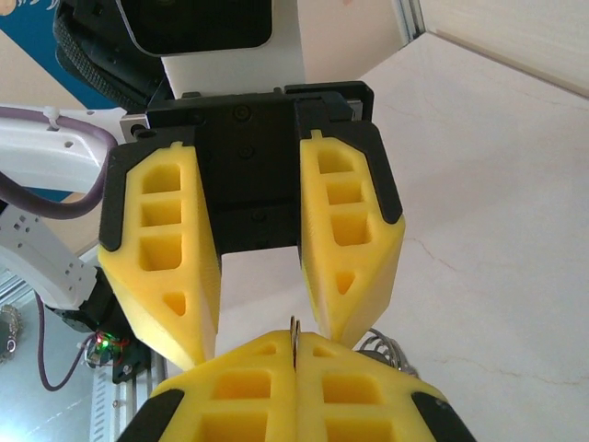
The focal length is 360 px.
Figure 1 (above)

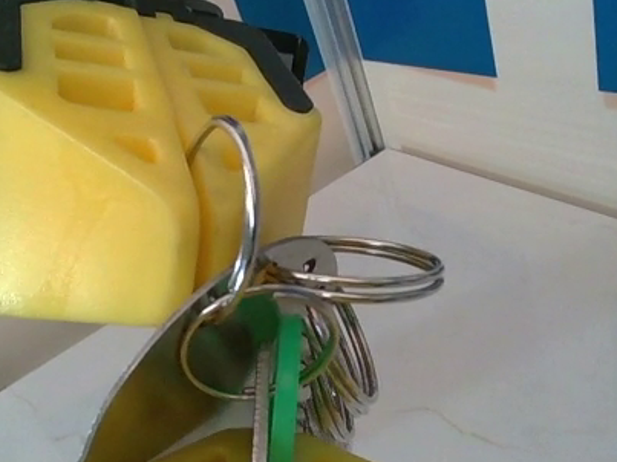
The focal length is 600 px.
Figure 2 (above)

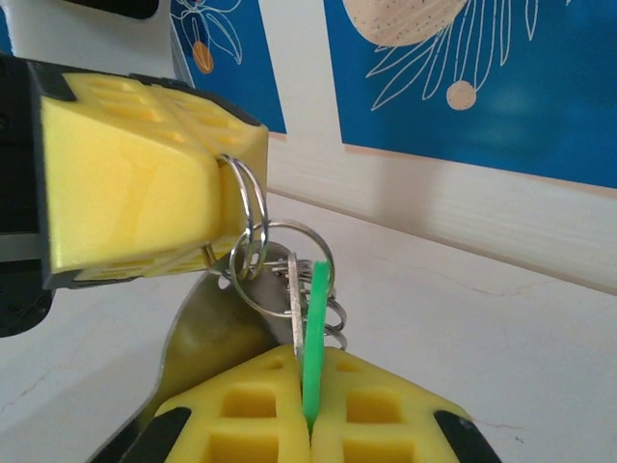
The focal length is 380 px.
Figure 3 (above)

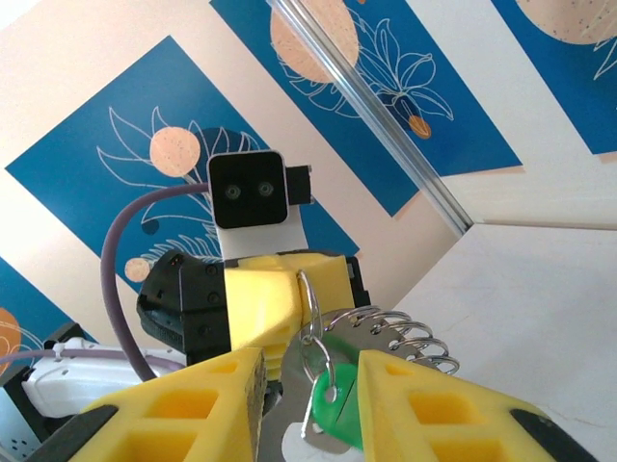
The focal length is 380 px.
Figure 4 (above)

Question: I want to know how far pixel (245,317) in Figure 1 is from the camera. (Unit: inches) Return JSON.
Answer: {"value_in": 21.0}

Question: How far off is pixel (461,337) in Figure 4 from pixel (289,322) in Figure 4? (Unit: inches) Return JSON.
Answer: {"value_in": 22.9}

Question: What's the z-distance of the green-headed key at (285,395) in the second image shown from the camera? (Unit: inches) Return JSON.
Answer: {"value_in": 2.7}

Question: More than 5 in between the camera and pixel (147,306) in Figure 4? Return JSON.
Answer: {"value": true}

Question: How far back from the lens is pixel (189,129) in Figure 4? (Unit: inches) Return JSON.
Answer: {"value_in": 31.1}

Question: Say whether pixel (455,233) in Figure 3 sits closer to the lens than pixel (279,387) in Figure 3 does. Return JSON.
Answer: {"value": false}

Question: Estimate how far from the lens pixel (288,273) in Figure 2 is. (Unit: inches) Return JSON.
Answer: {"value_in": 3.0}

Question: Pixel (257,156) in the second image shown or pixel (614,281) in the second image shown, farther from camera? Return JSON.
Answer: {"value": "pixel (614,281) in the second image shown"}

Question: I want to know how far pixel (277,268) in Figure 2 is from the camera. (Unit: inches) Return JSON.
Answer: {"value_in": 3.0}

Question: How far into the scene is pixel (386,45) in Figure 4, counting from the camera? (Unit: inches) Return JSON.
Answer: {"value_in": 27.3}

